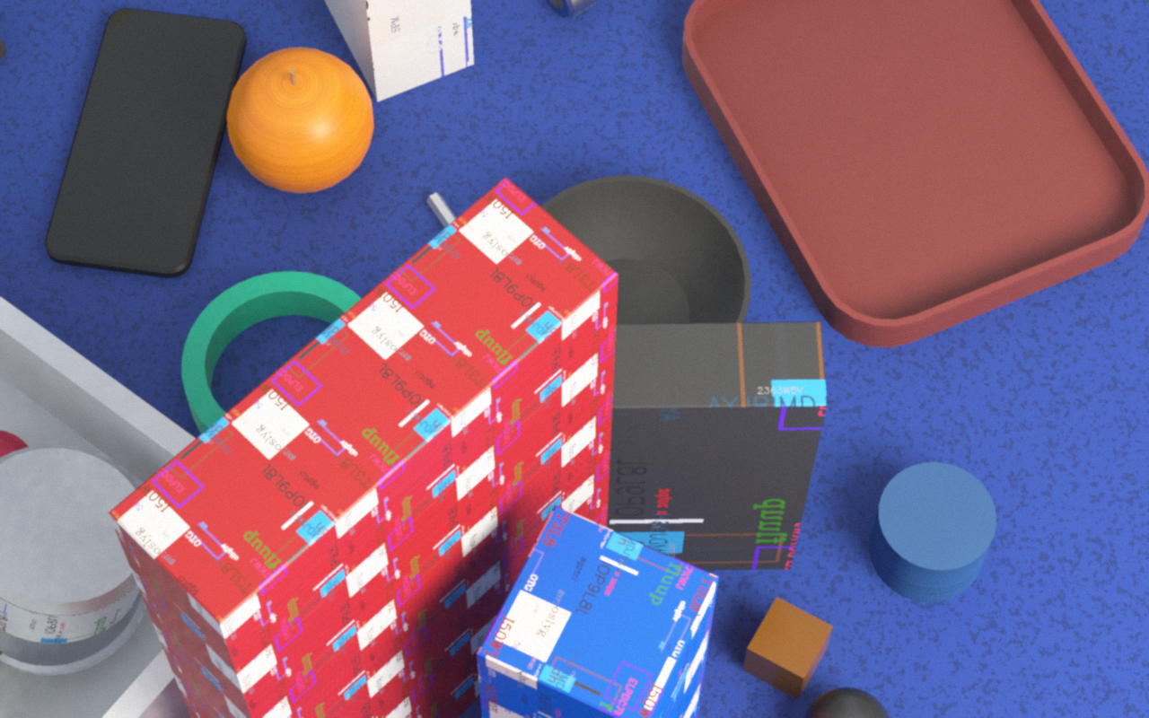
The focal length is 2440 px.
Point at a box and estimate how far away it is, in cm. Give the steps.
Position in the image: (715, 439)
Endpoints: (610, 439), (816, 448)
Apparent span = sqrt((816 - 610)^2 + (448 - 439)^2) = 206 px
Real span ≈ 8.7 cm
Depth = focal length * real span / apparent span = 2440 * 8.7 / 206 = 103.0 cm
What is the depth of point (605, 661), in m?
0.91
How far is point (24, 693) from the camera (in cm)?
110.4
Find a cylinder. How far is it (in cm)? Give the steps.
Position in the image: (932, 531)
Endpoints: (905, 596), (957, 467)
Apparent span = sqrt((957 - 905)^2 + (596 - 467)^2) = 139 px
Real span ≈ 6.4 cm
Depth = focal length * real span / apparent span = 2440 * 6.4 / 139 = 112.3 cm
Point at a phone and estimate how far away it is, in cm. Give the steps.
Position in the image: (146, 144)
Endpoints: (77, 125), (216, 160)
Apparent span = sqrt((216 - 77)^2 + (160 - 125)^2) = 143 px
Real span ≈ 7.4 cm
Depth = focal length * real span / apparent span = 2440 * 7.4 / 143 = 126.3 cm
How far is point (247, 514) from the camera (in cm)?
83.1
